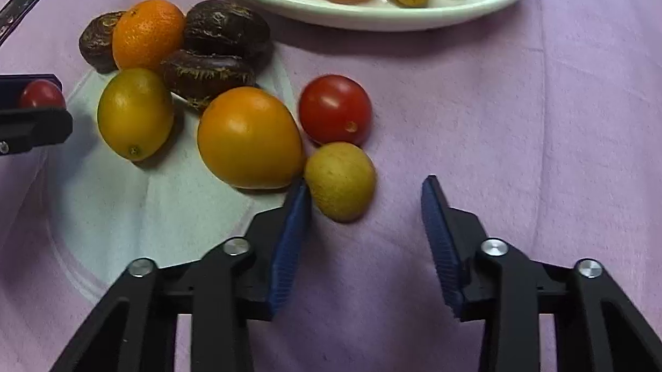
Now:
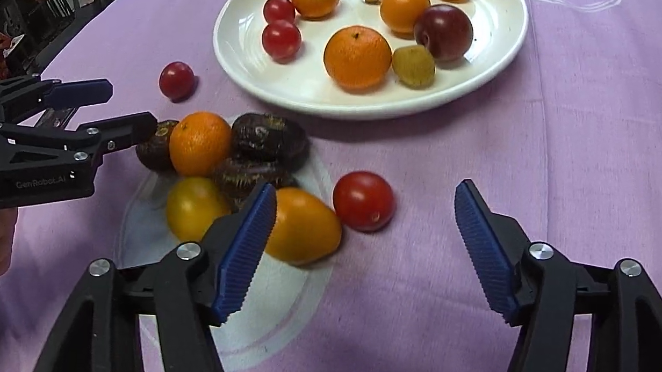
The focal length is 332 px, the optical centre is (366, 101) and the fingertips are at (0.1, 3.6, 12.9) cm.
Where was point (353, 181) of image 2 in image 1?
[327, 84]
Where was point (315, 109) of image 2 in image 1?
[290, 4]
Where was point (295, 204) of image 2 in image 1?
[254, 107]
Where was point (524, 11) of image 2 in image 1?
out of view
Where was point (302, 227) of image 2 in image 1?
[253, 142]
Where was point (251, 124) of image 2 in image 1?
[209, 10]
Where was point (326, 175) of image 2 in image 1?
[288, 86]
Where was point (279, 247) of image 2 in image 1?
[221, 161]
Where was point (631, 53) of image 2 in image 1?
[635, 30]
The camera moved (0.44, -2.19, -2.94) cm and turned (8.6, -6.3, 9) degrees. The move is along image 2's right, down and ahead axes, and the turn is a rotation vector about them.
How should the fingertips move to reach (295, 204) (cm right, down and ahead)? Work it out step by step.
Same point in image 1: (254, 107)
Lens distortion: too large to triangulate
Depth: about 14.2 cm
Right of the camera: about -3.2 cm
Down from the camera: about 4.6 cm
From the fingertips = (right, down, depth) - fingertips = (-3.2, 4.6, 14.2) - (0.1, 3.6, 12.9) = (-3.3, 1.0, 1.3) cm
Would closing now pinch that exact spot? maybe
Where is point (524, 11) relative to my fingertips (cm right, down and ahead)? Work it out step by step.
Same point in image 1: out of view, so can't triangulate
Depth: about 22.4 cm
Right of the camera: about 12.0 cm
Down from the camera: about -6.8 cm
From the fingertips = (right, down, depth) - fingertips = (12.0, -6.8, 22.4) - (0.1, 3.6, 12.9) = (11.9, -10.4, 9.5) cm
Would closing now pinch that exact spot? no
